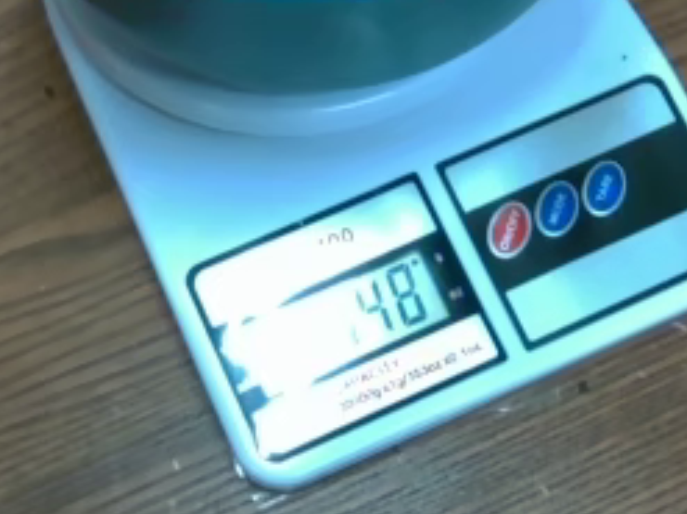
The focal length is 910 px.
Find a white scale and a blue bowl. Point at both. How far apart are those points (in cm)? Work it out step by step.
White scale: at (426, 231), depth ≈ 23.9 cm
Blue bowl: at (351, 34), depth ≈ 17.9 cm
Difference in the image plane ≈ 3.7 cm
Depth difference = 23.9 − 17.9 = 6.0 cm
Straight-line distance = √(difference in the image plane² + depth difference²) = √(3.7² + 6.0²) = 7.0 cm
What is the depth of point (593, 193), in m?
0.241
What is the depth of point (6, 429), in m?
0.247
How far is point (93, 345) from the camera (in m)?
0.253
